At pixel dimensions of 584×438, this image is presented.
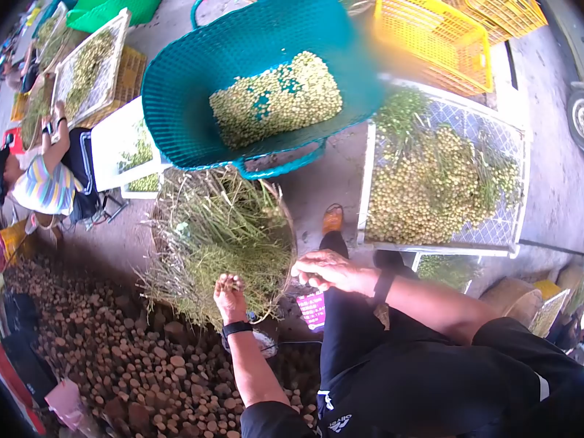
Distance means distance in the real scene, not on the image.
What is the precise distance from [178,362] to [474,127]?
68.46 inches

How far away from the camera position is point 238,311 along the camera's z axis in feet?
1.569

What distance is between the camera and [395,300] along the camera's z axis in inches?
12.79

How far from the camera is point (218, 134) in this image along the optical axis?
37.76 inches

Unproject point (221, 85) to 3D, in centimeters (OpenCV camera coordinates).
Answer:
(-33.2, -61.6, 87.5)

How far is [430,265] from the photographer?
940 mm

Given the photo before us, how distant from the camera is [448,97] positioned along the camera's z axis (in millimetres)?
575

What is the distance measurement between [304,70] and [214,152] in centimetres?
55.3

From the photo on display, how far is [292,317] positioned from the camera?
1.192 meters

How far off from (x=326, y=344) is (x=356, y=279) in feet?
0.849

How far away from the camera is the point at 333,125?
2.823 feet

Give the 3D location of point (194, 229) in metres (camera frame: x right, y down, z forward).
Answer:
(-0.306, 0.035, 0.659)

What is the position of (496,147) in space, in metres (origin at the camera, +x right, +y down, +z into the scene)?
(0.810, -0.279, 0.571)

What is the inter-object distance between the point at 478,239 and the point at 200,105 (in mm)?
1325

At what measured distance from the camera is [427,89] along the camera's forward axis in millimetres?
574

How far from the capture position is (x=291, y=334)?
112.9 centimetres

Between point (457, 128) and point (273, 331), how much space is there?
3.825 ft
